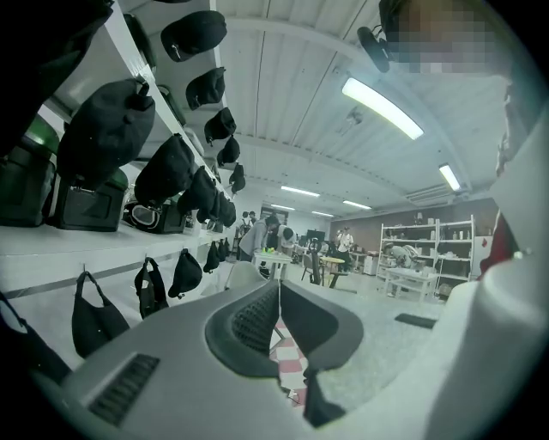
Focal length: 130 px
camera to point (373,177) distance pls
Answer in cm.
265cm

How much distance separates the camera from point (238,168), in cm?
127cm

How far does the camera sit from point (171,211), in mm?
586mm

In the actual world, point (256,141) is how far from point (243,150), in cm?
60cm

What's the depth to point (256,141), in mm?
2261mm

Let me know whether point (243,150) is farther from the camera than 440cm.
No

